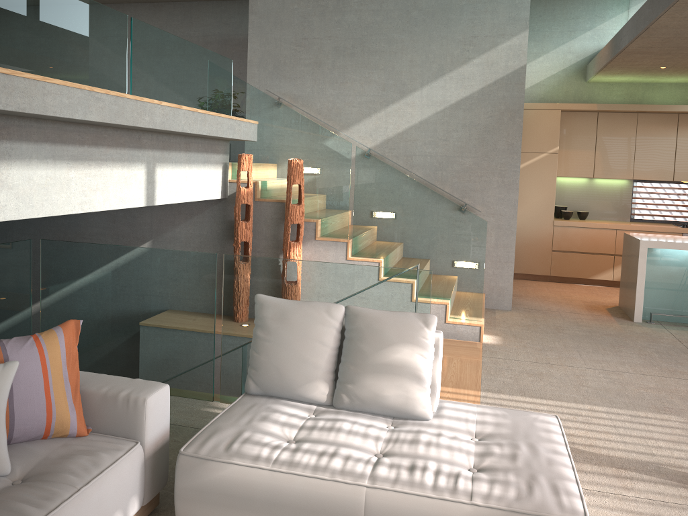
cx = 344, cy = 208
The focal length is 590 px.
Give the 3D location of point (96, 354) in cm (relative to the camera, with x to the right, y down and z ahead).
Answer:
(-170, 100, 407)

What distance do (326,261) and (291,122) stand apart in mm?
1404

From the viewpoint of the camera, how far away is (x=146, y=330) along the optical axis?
3970 mm

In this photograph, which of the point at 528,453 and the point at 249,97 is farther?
the point at 249,97

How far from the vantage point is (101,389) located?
2555mm

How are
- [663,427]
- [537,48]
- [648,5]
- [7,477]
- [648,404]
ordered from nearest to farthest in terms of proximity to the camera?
[7,477]
[663,427]
[648,404]
[648,5]
[537,48]

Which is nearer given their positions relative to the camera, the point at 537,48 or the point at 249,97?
the point at 249,97

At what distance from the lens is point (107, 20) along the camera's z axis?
3840mm

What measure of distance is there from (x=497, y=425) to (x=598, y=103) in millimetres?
7299

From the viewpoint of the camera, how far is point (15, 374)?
2308 millimetres

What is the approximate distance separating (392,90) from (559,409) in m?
4.10

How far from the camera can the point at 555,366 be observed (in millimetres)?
4867

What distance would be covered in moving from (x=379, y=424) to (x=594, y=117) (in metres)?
7.09

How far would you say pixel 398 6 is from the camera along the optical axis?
6850 mm

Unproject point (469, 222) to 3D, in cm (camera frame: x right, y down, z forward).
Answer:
(116, 13, 551)

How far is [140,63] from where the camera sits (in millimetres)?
4219

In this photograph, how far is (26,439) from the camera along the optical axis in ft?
7.81

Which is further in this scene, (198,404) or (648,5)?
(648,5)

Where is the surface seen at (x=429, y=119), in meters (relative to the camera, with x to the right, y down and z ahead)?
(0.99, -1.02, 6.84)

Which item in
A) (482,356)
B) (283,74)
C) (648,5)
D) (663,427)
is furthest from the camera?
(283,74)

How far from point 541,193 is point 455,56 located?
9.31ft

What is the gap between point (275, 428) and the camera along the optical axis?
2637 mm

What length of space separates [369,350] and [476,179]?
13.9 ft
